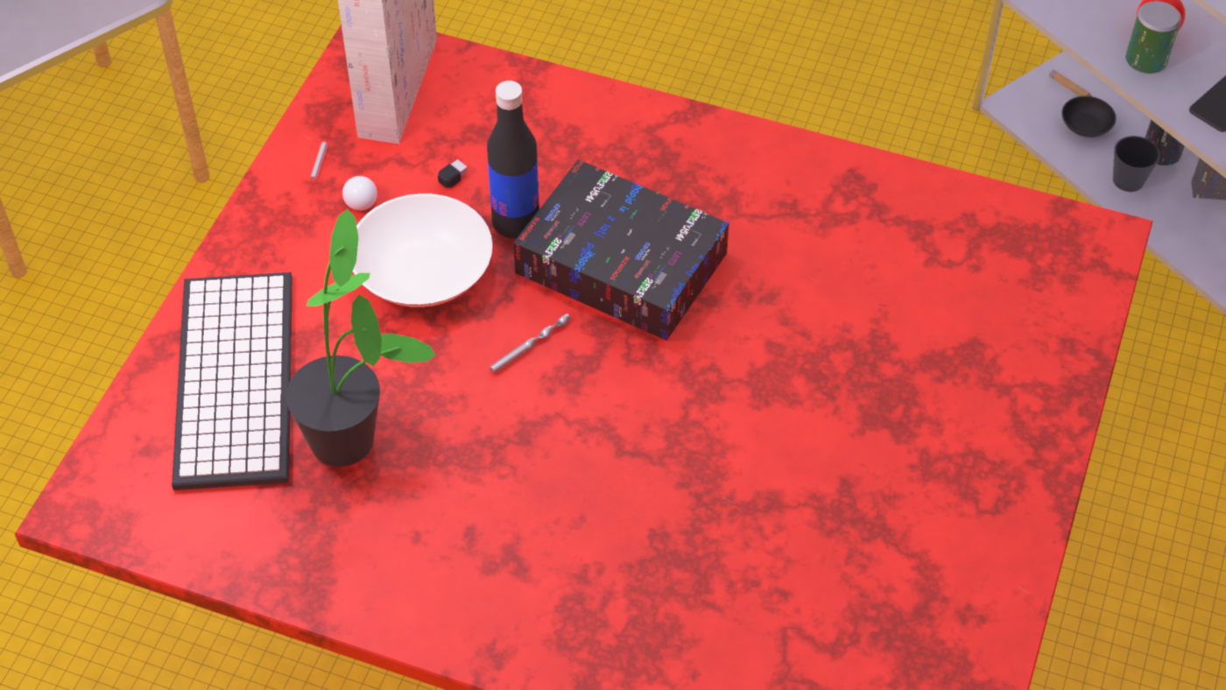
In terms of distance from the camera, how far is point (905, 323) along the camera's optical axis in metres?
2.398

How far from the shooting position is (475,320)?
2.399m

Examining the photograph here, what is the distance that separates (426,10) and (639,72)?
1347mm

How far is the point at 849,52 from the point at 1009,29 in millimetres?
331

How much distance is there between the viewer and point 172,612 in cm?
317.7

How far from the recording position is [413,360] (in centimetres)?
219.2

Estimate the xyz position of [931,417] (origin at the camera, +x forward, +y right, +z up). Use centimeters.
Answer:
(231.5, 37.0, -8.4)

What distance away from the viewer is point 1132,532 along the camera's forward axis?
327.3cm

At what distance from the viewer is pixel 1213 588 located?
126.34 inches

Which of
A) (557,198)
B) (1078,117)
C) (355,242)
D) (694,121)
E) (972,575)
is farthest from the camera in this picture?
(1078,117)

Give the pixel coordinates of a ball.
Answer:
[359, 193]

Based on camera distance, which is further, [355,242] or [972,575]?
[972,575]

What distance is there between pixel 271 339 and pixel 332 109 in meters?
0.393

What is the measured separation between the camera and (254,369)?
2333 millimetres

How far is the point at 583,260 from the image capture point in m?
2.379

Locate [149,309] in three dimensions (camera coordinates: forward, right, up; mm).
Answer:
(3548, -826, 63)

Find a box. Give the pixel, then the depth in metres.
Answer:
(621, 249), 2.390 metres

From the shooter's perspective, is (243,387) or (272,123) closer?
(243,387)

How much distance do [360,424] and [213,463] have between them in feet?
0.621
